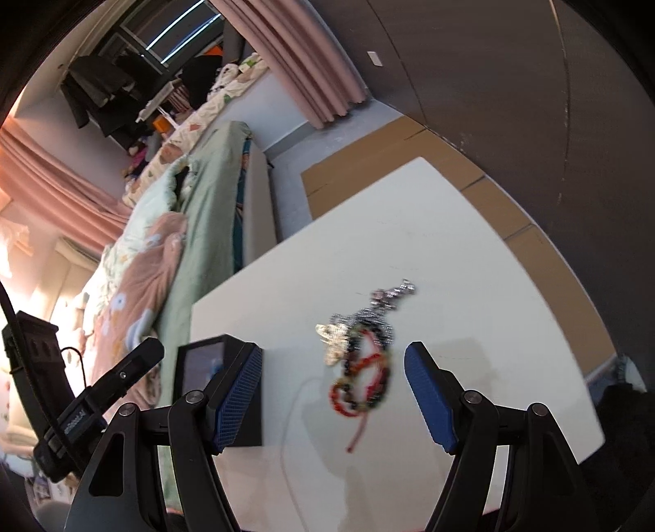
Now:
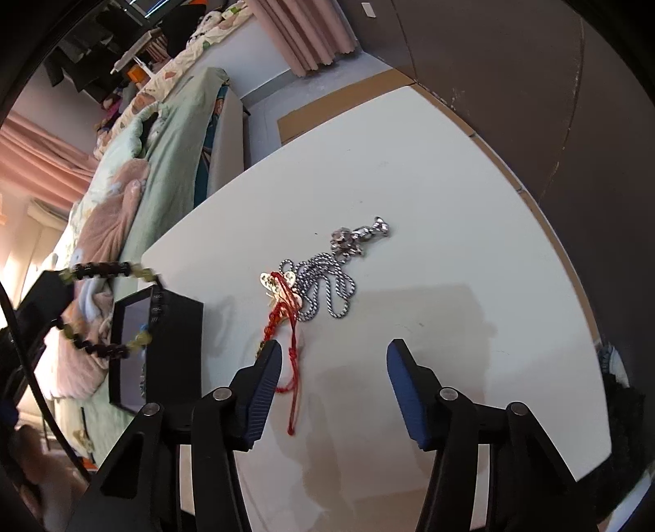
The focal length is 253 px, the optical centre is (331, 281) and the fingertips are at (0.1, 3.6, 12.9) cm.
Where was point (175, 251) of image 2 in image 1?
[230, 305]
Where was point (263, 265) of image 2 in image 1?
[316, 319]
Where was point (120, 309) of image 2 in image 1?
[182, 353]
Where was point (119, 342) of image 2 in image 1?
[182, 384]
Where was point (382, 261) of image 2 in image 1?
[411, 313]
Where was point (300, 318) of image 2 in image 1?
[350, 360]
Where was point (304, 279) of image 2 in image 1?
[352, 329]
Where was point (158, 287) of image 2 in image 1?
[227, 336]
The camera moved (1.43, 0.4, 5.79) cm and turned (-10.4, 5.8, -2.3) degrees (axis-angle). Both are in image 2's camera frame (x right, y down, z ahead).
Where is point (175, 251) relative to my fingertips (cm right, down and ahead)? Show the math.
In image 1: (230, 305)
Lens distortion: too large to triangulate
Depth ≈ 27.5 cm
Right of the camera ≈ -19.7 cm
Down from the camera ≈ -3.9 cm
From the fingertips = (right, down, depth) − fingertips = (-19.7, -3.9, 27.5) − (0.1, 3.6, 12.9) = (-19.8, -7.5, 14.6) cm
If I closed now, would that point be between the fingertips? no
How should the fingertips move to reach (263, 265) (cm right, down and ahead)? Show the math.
In image 1: (316, 319)
Lens distortion: too large to triangulate
Depth ≈ 20.3 cm
Right of the camera = (x − centre x) × depth ÷ focal length = (263 − 331) × 20.3 ÷ 253 = -5.5 cm
Down from the camera = (y − centre y) × depth ÷ focal length = (265 − 281) × 20.3 ÷ 253 = -1.3 cm
From the fingertips = (right, down, depth) − fingertips = (-5.5, -1.3, 20.3) − (0.1, 3.6, 12.9) = (-5.6, -4.9, 7.4) cm
If I closed now, would that point be between the fingertips? no
